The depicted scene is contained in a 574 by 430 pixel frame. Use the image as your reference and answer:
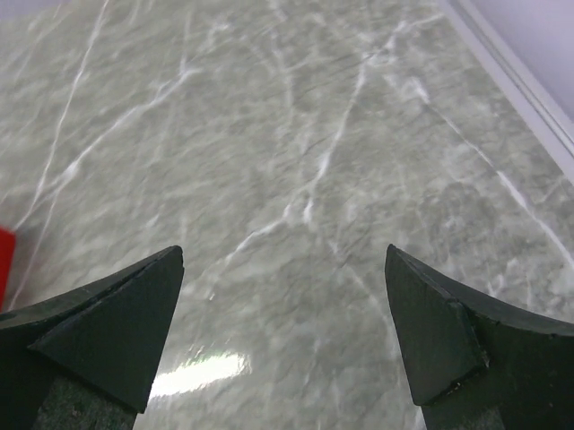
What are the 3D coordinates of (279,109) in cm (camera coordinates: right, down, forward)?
(-1.3, -9.0, 30.5)

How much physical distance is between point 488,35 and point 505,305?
0.325m

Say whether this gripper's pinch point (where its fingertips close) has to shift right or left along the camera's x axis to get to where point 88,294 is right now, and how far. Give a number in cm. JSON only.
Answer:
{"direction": "left", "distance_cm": 4.9}

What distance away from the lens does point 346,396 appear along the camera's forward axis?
0.662ft

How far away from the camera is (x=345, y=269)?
235mm

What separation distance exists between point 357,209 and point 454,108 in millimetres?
118

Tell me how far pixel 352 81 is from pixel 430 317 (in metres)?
0.255

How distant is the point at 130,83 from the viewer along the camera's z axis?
34.9 centimetres

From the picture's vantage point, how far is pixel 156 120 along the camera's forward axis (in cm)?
32.1

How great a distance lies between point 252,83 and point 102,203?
0.167 m

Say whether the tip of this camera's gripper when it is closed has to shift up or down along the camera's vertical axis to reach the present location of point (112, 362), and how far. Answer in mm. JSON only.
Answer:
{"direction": "down", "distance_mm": 22}

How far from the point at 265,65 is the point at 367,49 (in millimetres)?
96

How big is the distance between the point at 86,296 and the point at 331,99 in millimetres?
257

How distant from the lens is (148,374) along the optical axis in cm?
11.7

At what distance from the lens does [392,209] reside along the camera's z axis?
24.9 centimetres

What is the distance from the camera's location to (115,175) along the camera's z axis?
0.299m

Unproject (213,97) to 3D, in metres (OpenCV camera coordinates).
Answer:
(-0.074, -0.107, 0.324)

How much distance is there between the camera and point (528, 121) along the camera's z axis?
0.267 meters

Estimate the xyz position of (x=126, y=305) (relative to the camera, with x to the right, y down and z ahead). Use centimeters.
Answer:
(-4.9, 2.7, 10.1)

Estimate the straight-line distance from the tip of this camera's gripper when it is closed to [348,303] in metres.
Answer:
0.094

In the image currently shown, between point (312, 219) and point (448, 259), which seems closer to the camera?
point (448, 259)

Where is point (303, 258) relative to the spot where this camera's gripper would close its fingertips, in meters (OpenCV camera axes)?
(0.012, 0.013, 0.093)

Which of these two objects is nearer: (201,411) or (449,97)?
(201,411)

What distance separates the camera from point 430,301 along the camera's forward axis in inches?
3.87

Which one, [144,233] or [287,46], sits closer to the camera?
[144,233]

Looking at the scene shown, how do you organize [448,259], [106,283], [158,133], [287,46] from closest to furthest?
[106,283], [448,259], [158,133], [287,46]

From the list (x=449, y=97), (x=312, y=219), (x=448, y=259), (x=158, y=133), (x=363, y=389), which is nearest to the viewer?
(x=363, y=389)
